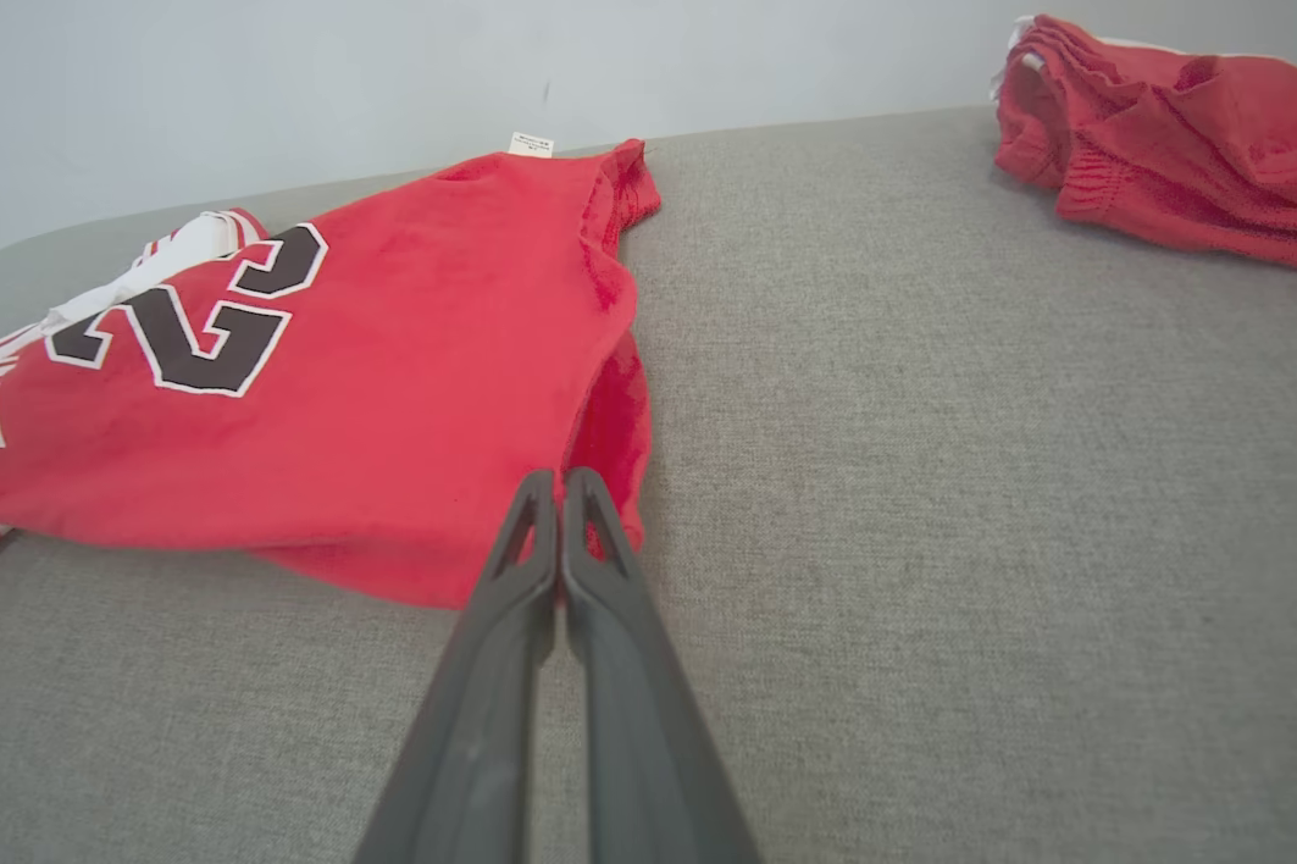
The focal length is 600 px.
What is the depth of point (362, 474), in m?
0.187
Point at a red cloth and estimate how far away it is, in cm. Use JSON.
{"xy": [1180, 133], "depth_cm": 20.1}
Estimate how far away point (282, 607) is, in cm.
19.0
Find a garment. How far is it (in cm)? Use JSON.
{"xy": [349, 376], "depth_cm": 21.7}
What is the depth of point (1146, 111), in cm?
20.4
